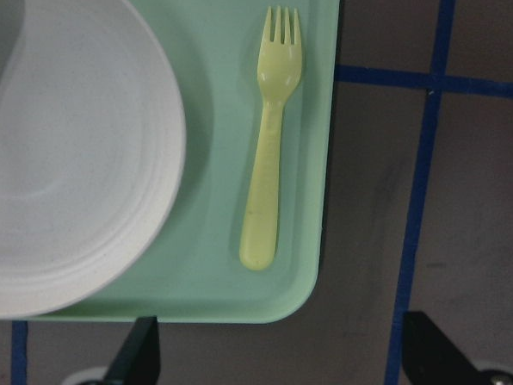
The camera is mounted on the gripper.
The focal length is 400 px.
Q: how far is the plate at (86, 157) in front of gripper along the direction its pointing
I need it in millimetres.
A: 80 millimetres
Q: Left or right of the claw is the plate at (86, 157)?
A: left
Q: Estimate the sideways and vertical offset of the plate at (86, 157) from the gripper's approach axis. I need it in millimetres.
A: left 108 millimetres, then up 63 millimetres
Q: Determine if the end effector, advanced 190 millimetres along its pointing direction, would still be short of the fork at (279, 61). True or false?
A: false
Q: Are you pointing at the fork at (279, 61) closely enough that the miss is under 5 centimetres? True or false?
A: false
